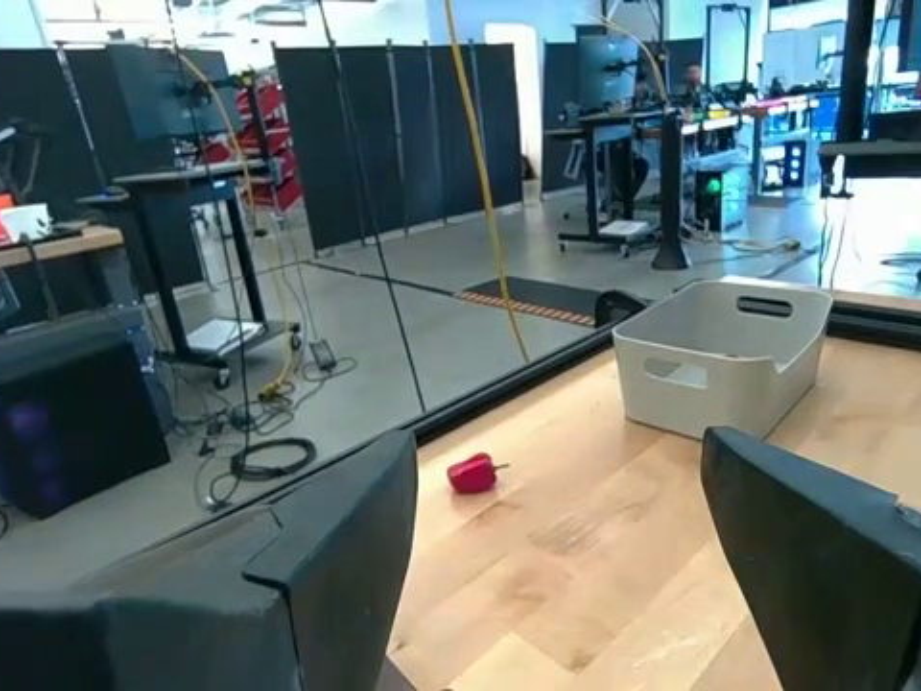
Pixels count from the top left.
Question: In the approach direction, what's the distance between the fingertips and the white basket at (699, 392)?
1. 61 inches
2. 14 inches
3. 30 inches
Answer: 2.

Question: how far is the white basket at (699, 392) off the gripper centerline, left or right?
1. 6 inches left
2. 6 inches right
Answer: 2.

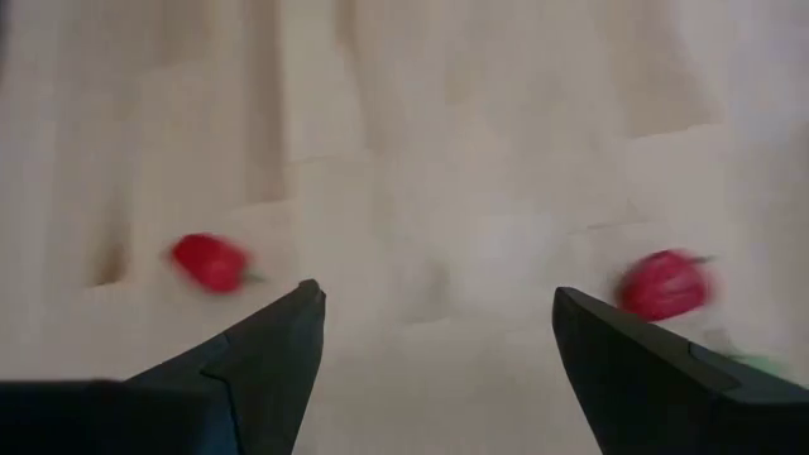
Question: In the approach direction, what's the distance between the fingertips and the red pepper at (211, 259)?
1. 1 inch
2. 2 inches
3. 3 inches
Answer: 3.

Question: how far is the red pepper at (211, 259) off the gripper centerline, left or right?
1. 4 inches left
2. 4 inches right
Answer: 1.

